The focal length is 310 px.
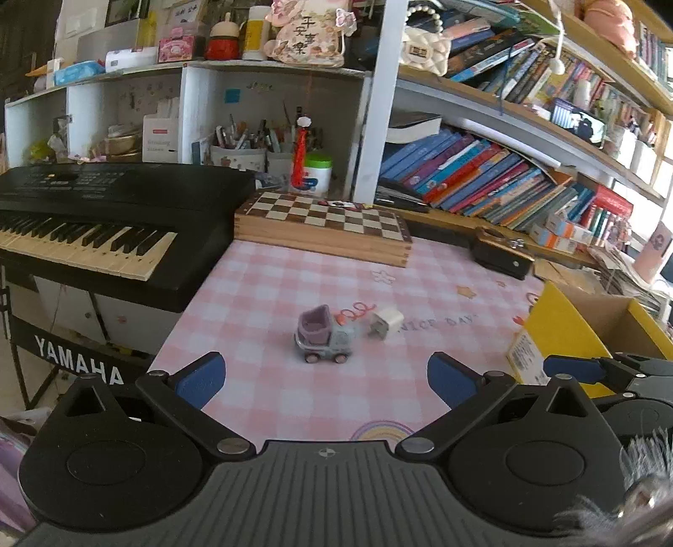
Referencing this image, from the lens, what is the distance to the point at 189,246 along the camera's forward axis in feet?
1.346

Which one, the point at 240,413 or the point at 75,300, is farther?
the point at 75,300

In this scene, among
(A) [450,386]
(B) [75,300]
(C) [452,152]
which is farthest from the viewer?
(B) [75,300]

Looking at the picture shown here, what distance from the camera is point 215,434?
0.063m

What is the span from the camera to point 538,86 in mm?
489

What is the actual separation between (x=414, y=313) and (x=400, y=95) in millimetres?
595

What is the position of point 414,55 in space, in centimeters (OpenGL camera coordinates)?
(16.1, 40.7, -44.7)

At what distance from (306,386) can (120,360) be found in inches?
24.67

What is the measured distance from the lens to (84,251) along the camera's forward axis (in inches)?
14.94

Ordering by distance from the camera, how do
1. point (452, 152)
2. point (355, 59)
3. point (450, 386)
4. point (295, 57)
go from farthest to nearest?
point (452, 152) → point (355, 59) → point (295, 57) → point (450, 386)

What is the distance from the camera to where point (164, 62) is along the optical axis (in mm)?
508

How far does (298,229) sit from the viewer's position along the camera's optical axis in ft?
1.567

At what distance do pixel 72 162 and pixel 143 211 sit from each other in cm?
43.0

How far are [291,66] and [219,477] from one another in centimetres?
63.2

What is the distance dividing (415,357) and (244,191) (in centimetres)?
41.2

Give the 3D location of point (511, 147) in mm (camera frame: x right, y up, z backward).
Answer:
(427, 302, -582)

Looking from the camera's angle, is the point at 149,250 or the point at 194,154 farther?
the point at 194,154

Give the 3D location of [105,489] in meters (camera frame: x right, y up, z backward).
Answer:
(-0.041, -0.039, -0.038)

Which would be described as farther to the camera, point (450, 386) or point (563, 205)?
point (563, 205)

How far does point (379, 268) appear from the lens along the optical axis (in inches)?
19.10

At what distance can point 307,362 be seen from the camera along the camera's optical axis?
307 millimetres

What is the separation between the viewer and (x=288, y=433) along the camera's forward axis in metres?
0.236

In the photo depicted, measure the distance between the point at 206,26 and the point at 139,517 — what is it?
776mm
